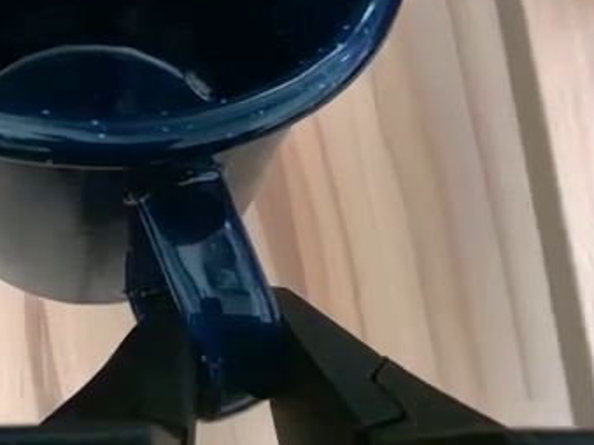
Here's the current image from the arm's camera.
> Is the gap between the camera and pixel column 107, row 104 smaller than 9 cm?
No.
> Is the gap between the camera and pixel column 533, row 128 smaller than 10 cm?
No.
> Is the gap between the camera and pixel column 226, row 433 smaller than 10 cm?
No.
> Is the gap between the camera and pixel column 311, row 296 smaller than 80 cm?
Yes.
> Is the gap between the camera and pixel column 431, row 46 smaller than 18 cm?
No.
